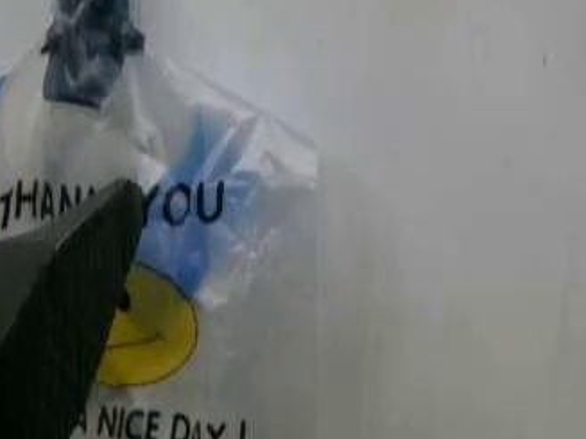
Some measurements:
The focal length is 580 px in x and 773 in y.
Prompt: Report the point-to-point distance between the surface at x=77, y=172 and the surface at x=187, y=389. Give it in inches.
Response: 6.3

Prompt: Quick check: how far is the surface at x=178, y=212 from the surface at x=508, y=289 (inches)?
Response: 11.0

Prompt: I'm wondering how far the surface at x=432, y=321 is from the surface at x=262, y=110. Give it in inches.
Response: 7.8

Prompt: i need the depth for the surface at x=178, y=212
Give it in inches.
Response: 18.7

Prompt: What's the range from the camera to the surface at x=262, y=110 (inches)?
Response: 18.6

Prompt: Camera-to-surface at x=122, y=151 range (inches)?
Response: 18.7

